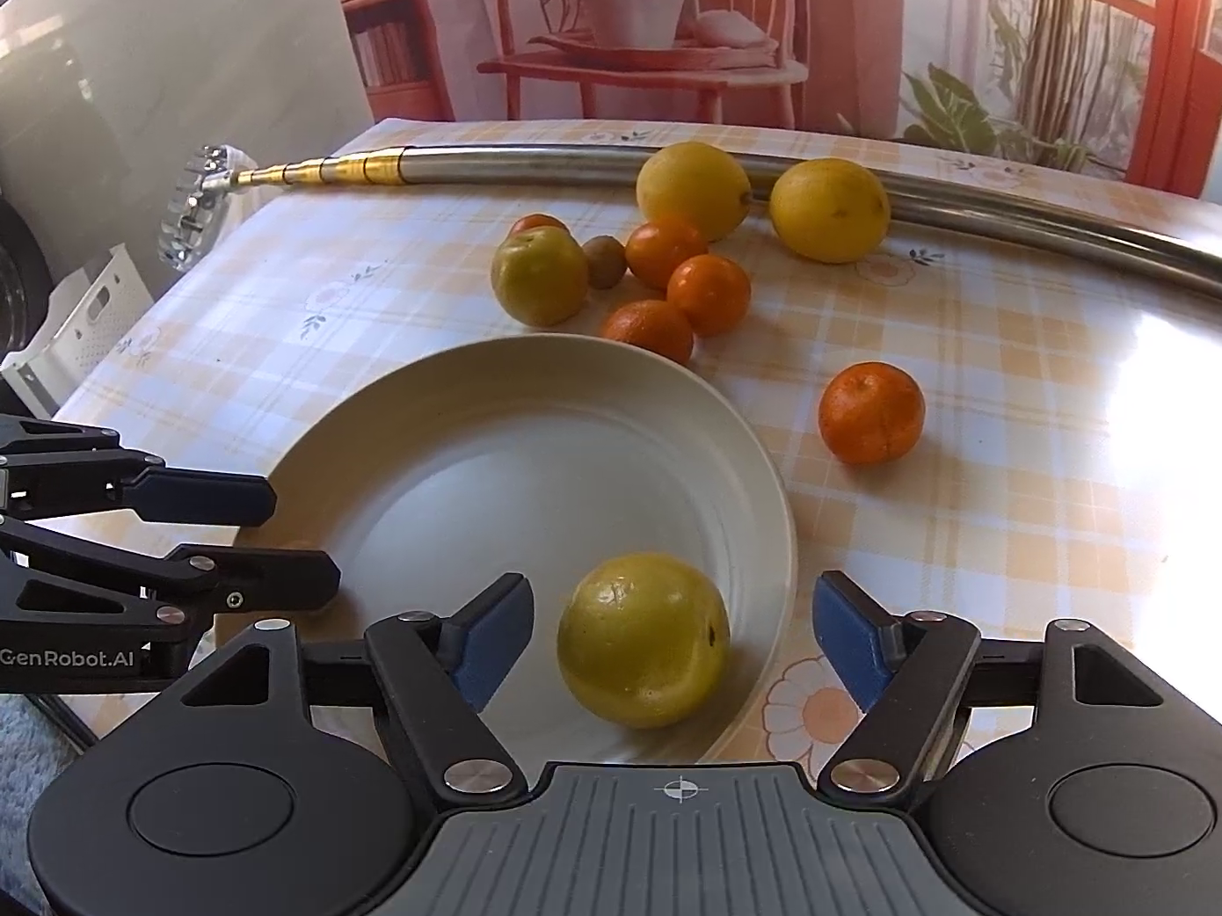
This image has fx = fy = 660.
**Question:** Distance of the yellow-green fruit from the lens?
**Answer:** The yellow-green fruit sits about 150 mm away.

**Question:** Would the yellow-green fruit make it through a 83 mm-wide passage?
**Answer:** yes

